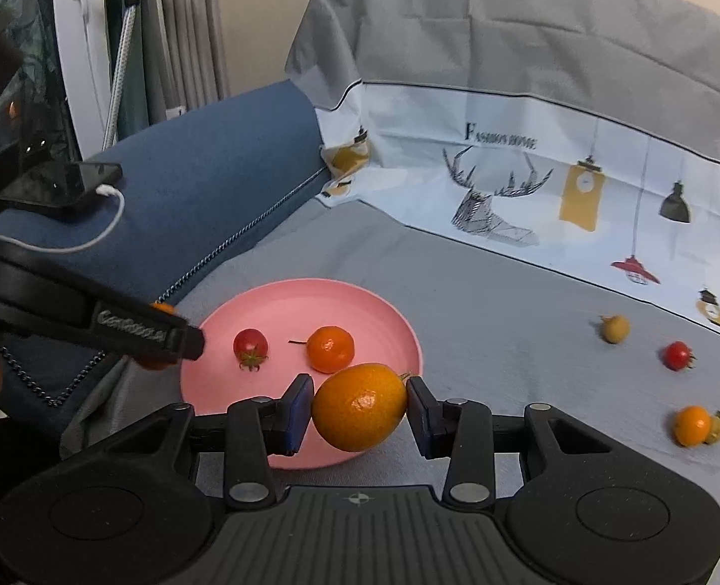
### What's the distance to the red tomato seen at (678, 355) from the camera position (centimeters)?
about 28.7 centimeters

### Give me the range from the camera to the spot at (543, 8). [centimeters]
about 40.2 centimeters

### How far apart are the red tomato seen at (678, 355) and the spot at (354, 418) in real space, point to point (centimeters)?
about 38.1 centimeters

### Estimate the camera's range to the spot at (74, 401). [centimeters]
about 24.0 centimeters

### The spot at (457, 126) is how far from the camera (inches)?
about 21.8 inches

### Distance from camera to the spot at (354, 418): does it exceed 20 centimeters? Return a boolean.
false

